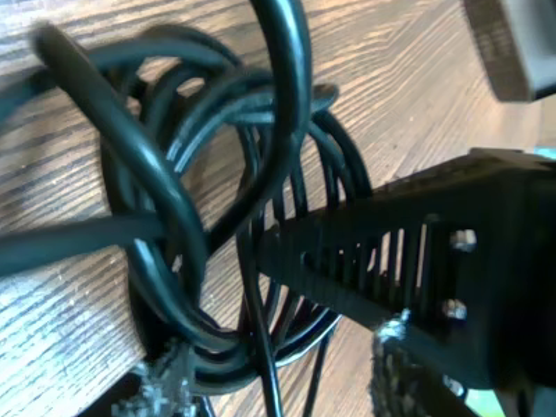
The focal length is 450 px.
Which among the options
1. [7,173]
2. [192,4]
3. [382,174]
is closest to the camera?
[7,173]

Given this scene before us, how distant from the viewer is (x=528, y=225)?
11.9 cm

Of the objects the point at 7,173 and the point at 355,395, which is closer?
the point at 7,173

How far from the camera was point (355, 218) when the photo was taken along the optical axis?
141 millimetres

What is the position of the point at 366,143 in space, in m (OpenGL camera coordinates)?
(0.055, 0.040, -0.280)

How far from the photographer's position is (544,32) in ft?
0.368

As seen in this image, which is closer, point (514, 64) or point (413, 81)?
point (514, 64)

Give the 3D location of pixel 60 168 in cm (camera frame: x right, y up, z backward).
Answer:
(-6.2, 1.1, -12.9)

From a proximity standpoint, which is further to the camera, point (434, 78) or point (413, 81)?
point (434, 78)

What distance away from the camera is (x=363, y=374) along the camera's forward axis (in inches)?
12.80

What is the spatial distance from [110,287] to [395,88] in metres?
0.231

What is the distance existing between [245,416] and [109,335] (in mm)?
98

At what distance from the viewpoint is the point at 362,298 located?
142 mm

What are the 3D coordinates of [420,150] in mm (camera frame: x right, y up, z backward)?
(114, 46, -356)

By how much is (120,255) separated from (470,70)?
1.332ft

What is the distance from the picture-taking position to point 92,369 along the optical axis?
14.8 cm

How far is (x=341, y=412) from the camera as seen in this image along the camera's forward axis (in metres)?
0.304

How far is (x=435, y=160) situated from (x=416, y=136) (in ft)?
0.184

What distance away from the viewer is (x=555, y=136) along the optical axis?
2.785 feet

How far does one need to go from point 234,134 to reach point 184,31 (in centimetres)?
4.6

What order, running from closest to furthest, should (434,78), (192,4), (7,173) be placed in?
(7,173) < (192,4) < (434,78)

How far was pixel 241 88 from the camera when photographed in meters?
0.130

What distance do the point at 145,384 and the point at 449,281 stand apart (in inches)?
3.78
